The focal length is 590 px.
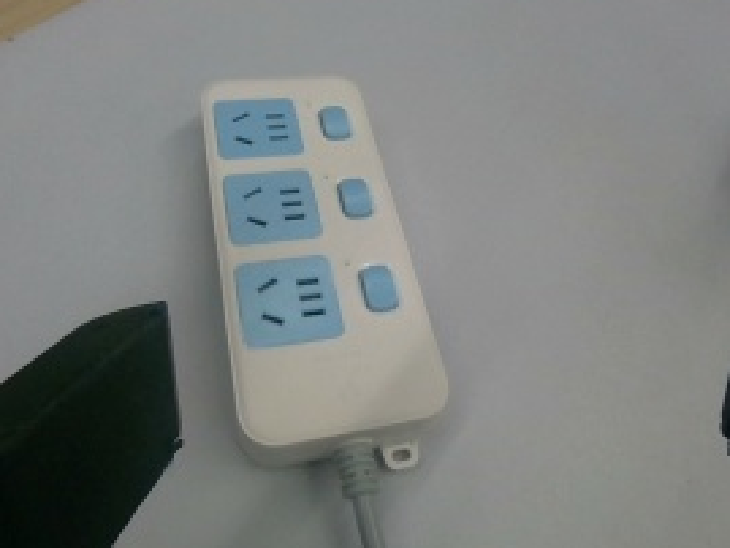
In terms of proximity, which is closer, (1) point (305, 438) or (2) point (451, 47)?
(1) point (305, 438)

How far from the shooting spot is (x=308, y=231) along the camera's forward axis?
22.5cm

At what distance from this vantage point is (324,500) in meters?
0.203

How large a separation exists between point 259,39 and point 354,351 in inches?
7.98

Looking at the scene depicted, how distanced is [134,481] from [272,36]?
0.962 ft

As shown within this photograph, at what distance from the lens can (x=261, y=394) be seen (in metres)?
0.192

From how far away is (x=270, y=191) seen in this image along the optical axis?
23.3 cm

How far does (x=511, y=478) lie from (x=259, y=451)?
0.094 m

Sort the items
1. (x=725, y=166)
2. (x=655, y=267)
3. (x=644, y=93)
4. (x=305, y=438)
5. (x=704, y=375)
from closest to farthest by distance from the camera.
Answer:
(x=305, y=438) → (x=704, y=375) → (x=655, y=267) → (x=725, y=166) → (x=644, y=93)

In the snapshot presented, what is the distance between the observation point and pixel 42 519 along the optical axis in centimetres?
6.3

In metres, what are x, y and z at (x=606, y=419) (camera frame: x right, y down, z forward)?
(0.098, 0.059, 0.232)

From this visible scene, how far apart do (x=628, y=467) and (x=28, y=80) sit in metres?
0.318

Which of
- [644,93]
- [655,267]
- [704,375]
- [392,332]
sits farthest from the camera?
[644,93]

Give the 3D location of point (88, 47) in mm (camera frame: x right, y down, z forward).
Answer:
(-139, -114, 305)

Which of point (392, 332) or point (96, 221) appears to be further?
point (96, 221)

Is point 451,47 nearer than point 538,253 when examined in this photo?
No

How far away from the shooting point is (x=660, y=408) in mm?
237

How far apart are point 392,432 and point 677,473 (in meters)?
0.118

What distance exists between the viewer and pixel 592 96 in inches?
13.20

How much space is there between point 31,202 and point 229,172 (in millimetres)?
88

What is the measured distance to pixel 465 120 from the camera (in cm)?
31.1

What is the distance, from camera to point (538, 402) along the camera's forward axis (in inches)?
9.14

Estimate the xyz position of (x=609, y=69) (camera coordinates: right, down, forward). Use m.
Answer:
(0.149, -0.124, 0.351)
